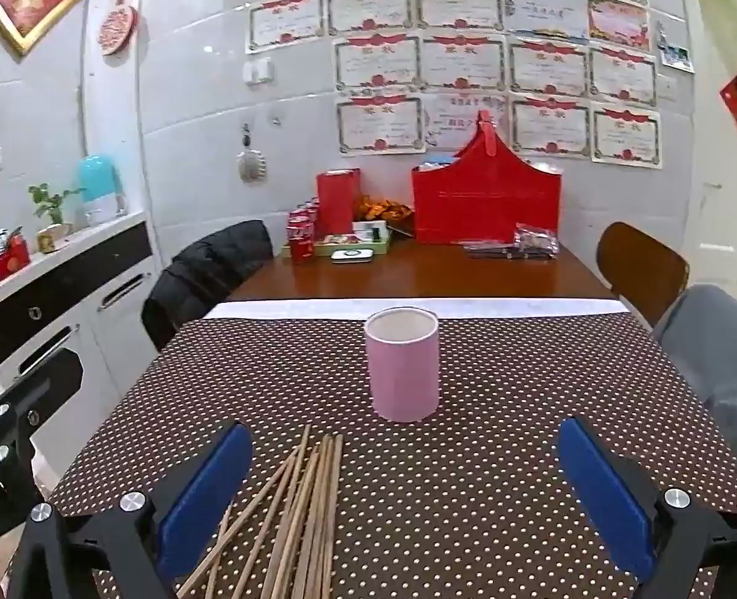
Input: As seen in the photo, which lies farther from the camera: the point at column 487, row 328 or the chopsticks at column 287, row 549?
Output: the point at column 487, row 328
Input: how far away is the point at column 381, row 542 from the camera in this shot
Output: 283mm
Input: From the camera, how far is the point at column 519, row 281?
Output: 763mm
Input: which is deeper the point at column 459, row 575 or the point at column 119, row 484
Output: the point at column 119, row 484
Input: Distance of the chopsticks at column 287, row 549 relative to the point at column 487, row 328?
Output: 448mm
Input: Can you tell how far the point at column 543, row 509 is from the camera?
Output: 285mm
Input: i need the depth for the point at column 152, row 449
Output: 397mm
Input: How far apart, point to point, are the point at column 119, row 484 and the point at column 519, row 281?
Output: 797mm
